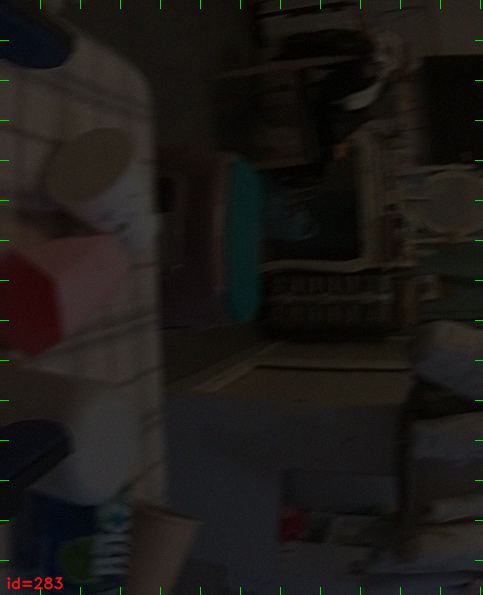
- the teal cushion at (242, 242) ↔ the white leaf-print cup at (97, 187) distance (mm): 581
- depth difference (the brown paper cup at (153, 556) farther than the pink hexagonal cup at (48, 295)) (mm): 89
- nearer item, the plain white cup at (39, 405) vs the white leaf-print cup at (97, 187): plain white cup
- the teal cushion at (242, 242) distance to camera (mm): 858
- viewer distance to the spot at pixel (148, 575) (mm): 322
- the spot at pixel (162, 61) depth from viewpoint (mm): 1484
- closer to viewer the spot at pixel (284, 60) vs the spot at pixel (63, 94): spot at pixel (63, 94)
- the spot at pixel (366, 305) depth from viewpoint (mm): 2305
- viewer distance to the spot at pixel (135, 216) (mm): 323
